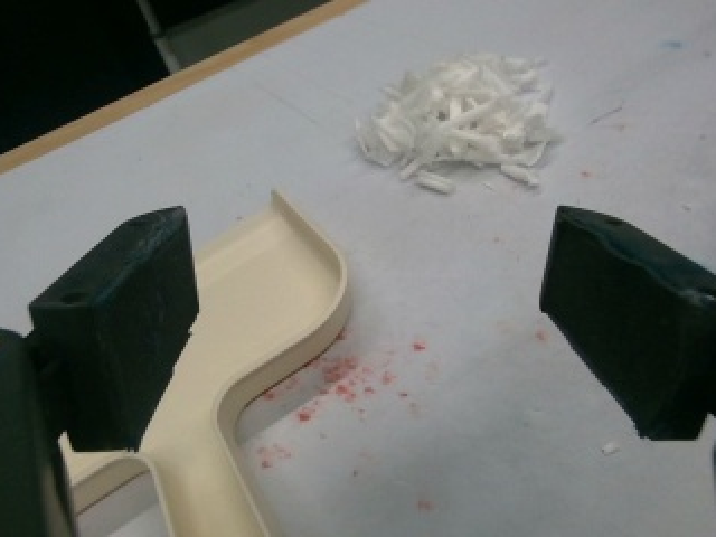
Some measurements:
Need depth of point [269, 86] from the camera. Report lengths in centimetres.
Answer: 37.6 cm
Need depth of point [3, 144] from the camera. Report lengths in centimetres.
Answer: 162.6 cm
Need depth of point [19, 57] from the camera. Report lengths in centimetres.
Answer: 146.0 cm
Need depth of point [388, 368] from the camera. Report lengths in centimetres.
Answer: 18.4 cm
